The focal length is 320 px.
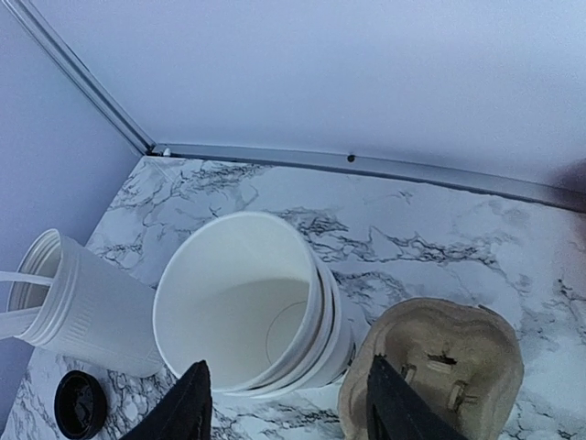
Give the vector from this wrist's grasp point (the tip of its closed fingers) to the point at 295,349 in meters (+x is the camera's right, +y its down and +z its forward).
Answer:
(0.003, -0.001, 0.021)

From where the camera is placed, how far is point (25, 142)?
1.322ft

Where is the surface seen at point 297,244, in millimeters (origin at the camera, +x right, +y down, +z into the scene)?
(5, 12, 140)

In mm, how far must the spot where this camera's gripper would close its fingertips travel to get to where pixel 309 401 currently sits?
165

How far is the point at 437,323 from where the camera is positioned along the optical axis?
176mm

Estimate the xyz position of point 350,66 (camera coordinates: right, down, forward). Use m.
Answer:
(0.058, -0.136, 0.259)

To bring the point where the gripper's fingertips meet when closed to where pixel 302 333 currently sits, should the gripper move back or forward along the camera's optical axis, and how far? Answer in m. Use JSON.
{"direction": "forward", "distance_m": 0.022}

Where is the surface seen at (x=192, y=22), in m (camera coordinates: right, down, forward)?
(-0.099, -0.207, 0.284)

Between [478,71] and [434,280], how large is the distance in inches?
6.81

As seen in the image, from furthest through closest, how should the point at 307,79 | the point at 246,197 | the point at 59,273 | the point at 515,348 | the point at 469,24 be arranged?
the point at 246,197 → the point at 307,79 → the point at 59,273 → the point at 469,24 → the point at 515,348

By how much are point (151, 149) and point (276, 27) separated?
17.12 inches

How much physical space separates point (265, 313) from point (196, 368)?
0.12 metres

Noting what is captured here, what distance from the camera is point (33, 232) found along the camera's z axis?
1.439ft

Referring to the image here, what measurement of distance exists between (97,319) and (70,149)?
1.334ft

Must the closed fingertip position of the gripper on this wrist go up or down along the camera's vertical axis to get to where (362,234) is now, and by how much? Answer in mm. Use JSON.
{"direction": "up", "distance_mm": 36}

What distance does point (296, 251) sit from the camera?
151 millimetres

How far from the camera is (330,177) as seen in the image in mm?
344

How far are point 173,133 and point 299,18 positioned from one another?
0.36 m

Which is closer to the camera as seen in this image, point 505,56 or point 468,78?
point 505,56

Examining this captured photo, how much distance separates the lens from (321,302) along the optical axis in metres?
0.13

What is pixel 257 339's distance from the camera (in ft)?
0.64

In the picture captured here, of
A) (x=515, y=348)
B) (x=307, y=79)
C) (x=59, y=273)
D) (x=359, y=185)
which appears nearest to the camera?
(x=515, y=348)

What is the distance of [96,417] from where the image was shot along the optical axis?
0.865ft

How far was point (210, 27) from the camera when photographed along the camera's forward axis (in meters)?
0.28

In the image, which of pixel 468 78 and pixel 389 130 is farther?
pixel 389 130

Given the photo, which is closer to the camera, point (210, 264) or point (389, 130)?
point (210, 264)
